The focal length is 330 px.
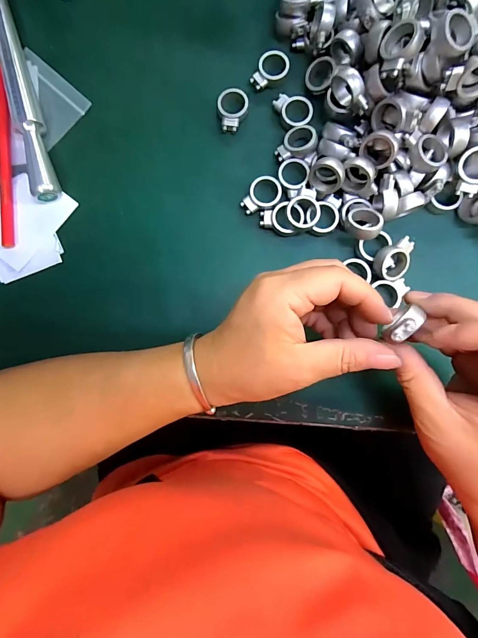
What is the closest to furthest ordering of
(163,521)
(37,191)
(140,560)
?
(140,560)
(163,521)
(37,191)

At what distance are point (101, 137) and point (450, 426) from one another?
0.327 metres

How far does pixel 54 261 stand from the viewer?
266 millimetres

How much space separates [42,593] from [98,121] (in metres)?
0.310

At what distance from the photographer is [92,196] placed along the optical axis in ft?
0.878

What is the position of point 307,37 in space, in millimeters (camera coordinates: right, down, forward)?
(56, -232, 258)

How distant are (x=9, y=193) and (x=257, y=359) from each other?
0.809 feet

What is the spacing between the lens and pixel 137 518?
0.628 ft

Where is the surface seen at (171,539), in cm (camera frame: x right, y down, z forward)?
(-3.5, 11.2, 17.8)

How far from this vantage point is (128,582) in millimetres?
147

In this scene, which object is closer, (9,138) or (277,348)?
(277,348)

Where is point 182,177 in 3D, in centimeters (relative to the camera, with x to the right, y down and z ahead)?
(-4.8, -12.0, 26.9)

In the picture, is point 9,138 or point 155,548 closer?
point 155,548

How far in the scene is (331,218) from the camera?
259 mm

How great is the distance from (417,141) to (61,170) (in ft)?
0.920

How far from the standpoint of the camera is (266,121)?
267 mm

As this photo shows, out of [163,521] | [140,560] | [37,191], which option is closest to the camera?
[140,560]

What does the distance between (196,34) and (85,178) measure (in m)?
0.157

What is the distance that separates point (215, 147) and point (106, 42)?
5.22 inches

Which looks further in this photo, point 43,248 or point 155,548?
point 43,248

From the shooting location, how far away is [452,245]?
27.0cm

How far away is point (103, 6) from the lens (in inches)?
10.33

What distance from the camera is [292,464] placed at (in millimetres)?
344
